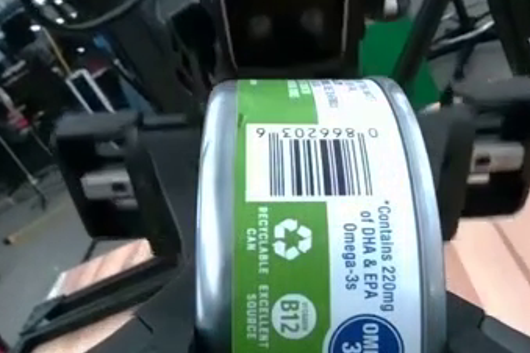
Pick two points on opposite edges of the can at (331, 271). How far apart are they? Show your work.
Real span ~ 3.4 cm
Opposite edges: (197, 271), (443, 271)
Span in the image = 443 - 197 = 246 px
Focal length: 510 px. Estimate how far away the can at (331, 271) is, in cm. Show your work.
Distance from the camera = focal length * real span / span in the image = 510 * 3.4 / 246 = 7.0 cm
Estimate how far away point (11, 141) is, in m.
4.641
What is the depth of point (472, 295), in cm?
41.0
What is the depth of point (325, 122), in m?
0.081
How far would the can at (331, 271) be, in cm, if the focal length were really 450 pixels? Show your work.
Distance from the camera = focal length * real span / span in the image = 450 * 3.4 / 246 = 6.2 cm
